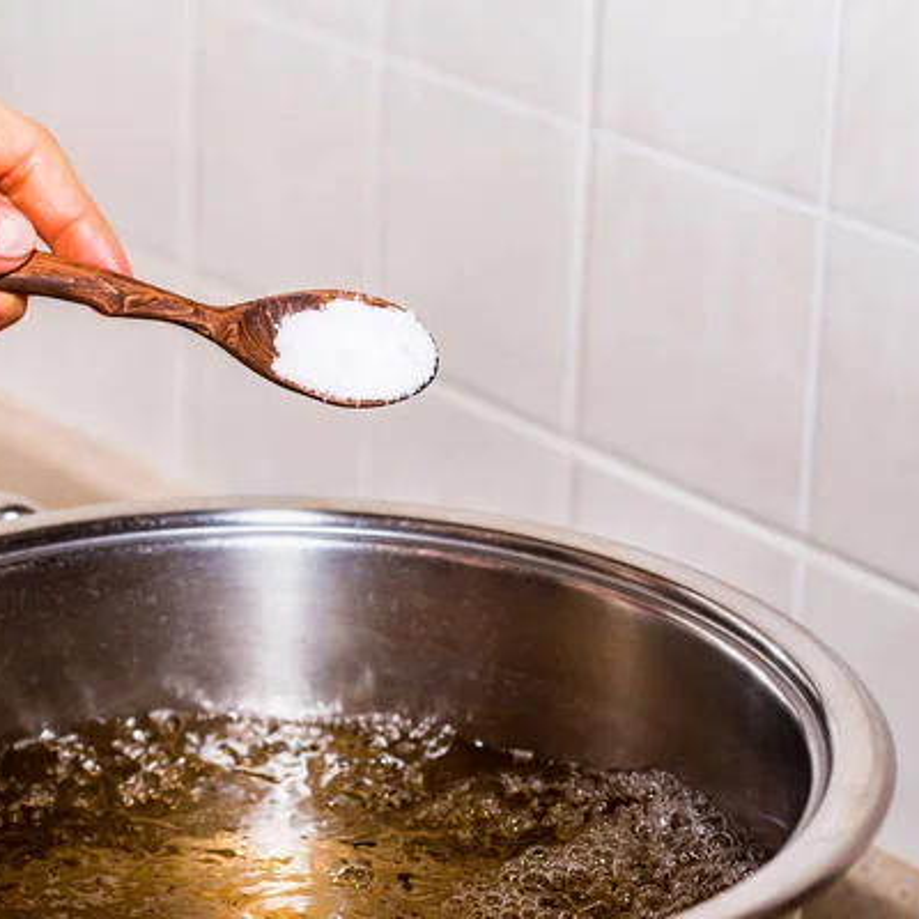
Figure out whether the point at (658,435) or the pile of salt is nearer the camera. Answer: pile of salt
In this picture, how far from the camera is the wooden spoon (inches)? Answer: 32.8
Can you tell how far the spoon handle at (104,292) is from the camera (inches)? Answer: 33.0
